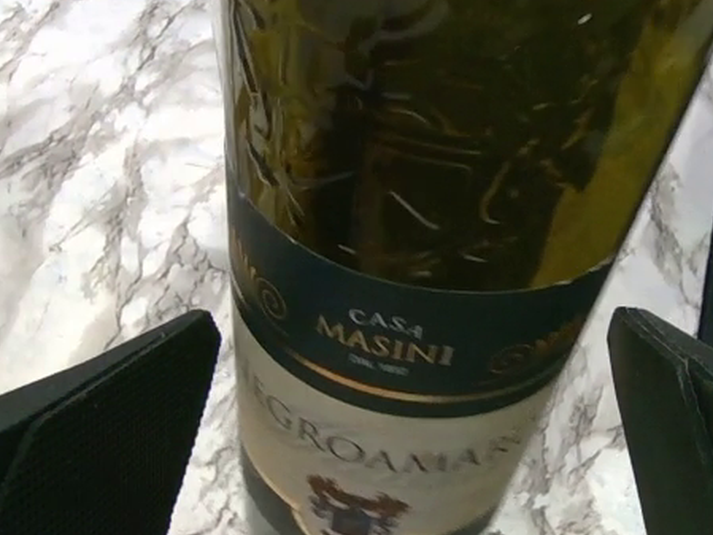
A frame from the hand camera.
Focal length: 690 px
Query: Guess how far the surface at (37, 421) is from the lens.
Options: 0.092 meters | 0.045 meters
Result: 0.092 meters
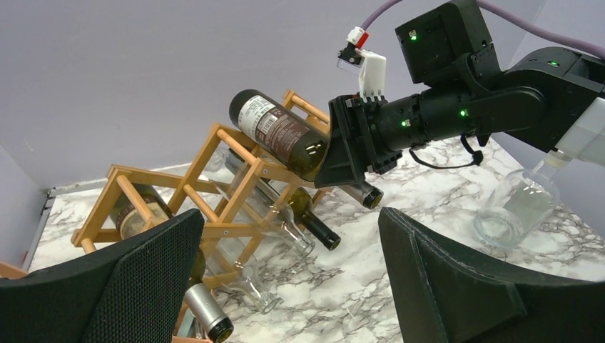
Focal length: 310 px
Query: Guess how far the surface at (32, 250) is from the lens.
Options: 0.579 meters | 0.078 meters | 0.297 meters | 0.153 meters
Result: 0.579 meters
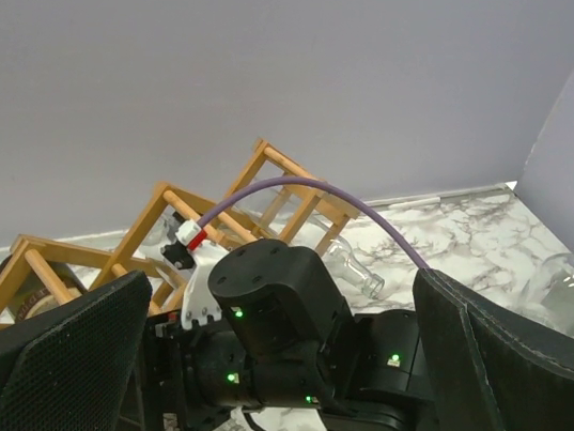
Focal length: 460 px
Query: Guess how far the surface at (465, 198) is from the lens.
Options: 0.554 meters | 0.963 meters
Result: 0.963 meters
